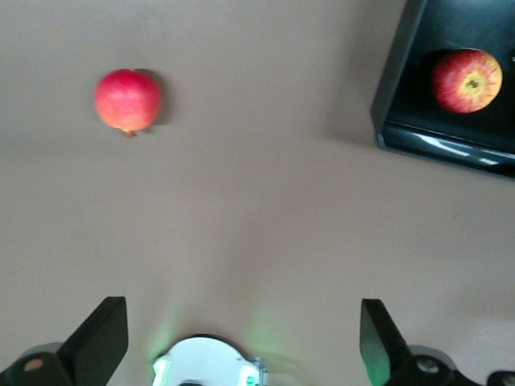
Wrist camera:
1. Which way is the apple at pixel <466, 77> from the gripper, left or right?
right
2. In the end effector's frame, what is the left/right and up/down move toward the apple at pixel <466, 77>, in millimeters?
right: 228, up: 139
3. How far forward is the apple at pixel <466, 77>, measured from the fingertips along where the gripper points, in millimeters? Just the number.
284
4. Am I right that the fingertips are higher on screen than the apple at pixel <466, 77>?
no
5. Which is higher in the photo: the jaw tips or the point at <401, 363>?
the jaw tips
